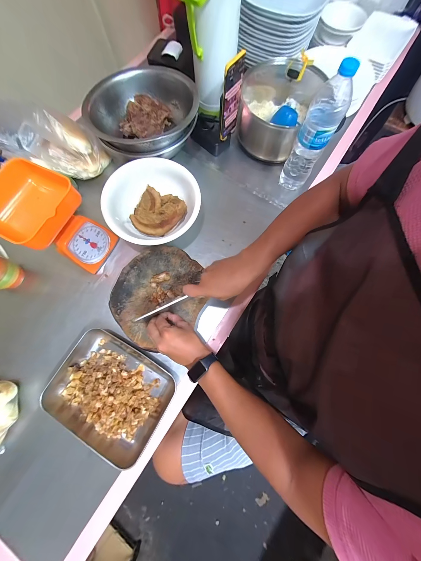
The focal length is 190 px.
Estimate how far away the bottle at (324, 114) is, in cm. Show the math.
Edge pixels: (358, 60), (281, 185)
Real span: about 35.6 cm
Span in the image = sqrt((358 - 281)^2 + (185 - 60)^2) = 147 px
Distance from the camera = focal length * real span / span in the image = 190 * 35.6 / 147 = 46.0 cm
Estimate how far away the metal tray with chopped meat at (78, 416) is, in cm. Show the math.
Edge pixels: (63, 361), (155, 428)
Real span: about 26.1 cm
Span in the image = sqrt((155 - 63)^2 + (428 - 361)^2) = 114 px
Distance from the camera = focal length * real span / span in the image = 190 * 26.1 / 114 = 43.5 cm
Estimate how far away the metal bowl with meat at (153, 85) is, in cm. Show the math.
Edge pixels: (81, 107), (198, 107)
Real span: about 34.5 cm
Span in the image = 198 - 81 = 117 px
Distance from the camera = focal length * real span / span in the image = 190 * 34.5 / 117 = 56.0 cm
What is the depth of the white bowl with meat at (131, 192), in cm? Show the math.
Edge pixels: (100, 201), (201, 201)
Real span: about 27.6 cm
Span in the image = 201 - 100 = 101 px
Distance from the camera = focal length * real span / span in the image = 190 * 27.6 / 101 = 51.9 cm
